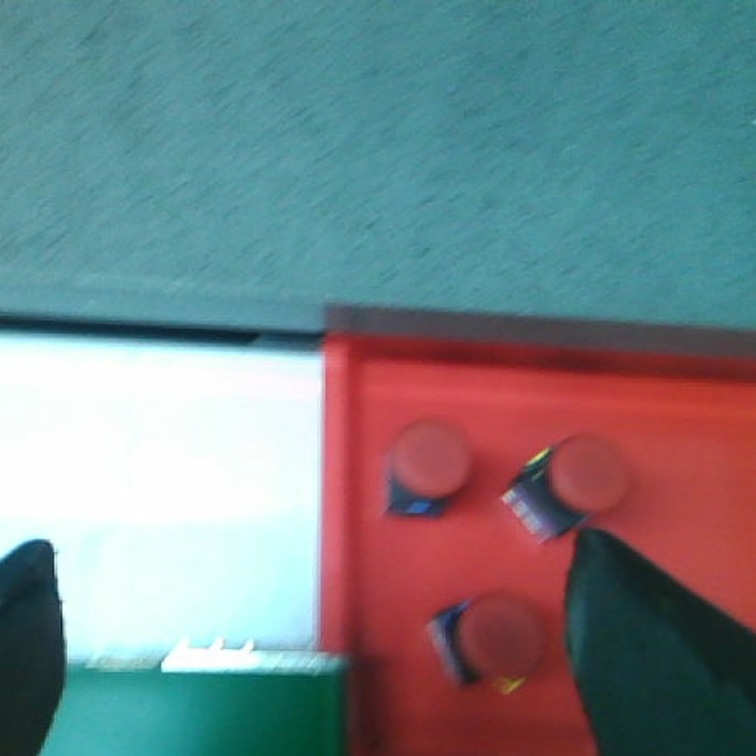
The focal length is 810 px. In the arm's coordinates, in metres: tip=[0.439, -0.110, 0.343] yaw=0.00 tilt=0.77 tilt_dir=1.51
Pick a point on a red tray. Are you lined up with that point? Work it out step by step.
Red tray: pixel (753, 534)
Spot straight below the gripper: (301, 686)
Gap right in the picture ~ 0.250 m
Gap up in the picture ~ 0.078 m
Picture right, in the arm's axes = (cos(yaw), sin(yaw)) = (cos(0.00), sin(0.00)) = (1.000, 0.000)
Picture up, in the arm's axes = (-sin(yaw), cos(yaw)) = (0.000, 1.000)
Move = gap right * picture right + gap up * picture up = 0.250 * (1.000, 0.000) + 0.078 * (0.000, 1.000) = (0.250, 0.078) m
Target = tip + move = (0.439, -0.110) + (0.250, 0.078) = (0.689, -0.032) m
Distance to move = sqrt(0.250**2 + 0.078**2) = 0.262 m
Lined up (within 0.02 m)? 0.262 >= 0.02, so no
